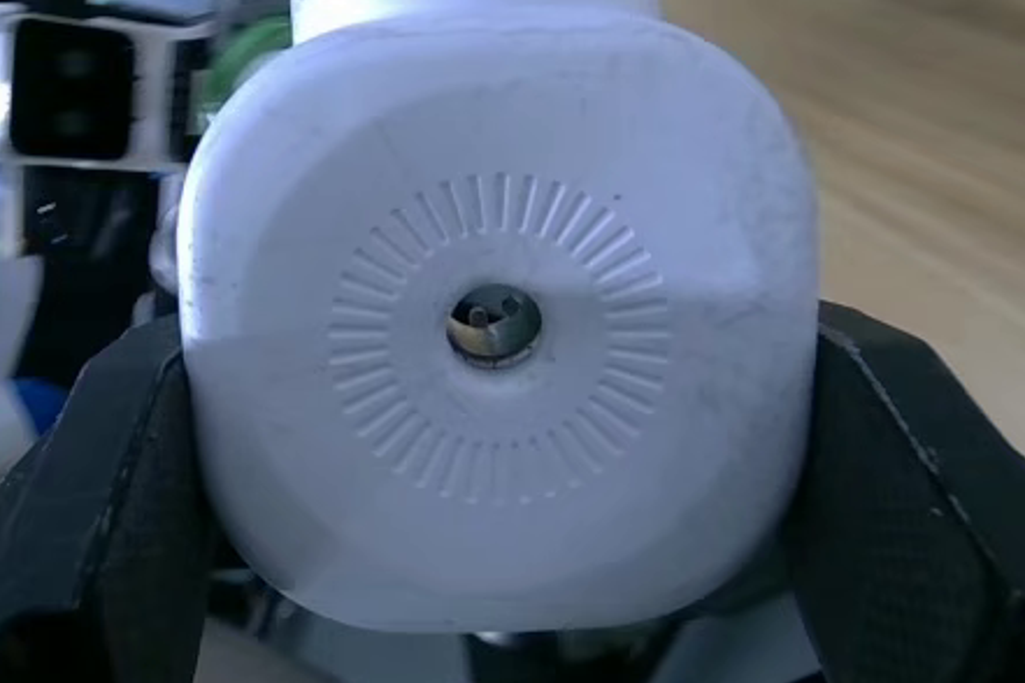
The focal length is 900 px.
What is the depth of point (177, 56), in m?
0.297
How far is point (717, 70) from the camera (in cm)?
7.6
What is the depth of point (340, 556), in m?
0.082
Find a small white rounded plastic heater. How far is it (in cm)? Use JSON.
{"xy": [496, 228], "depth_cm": 7.7}
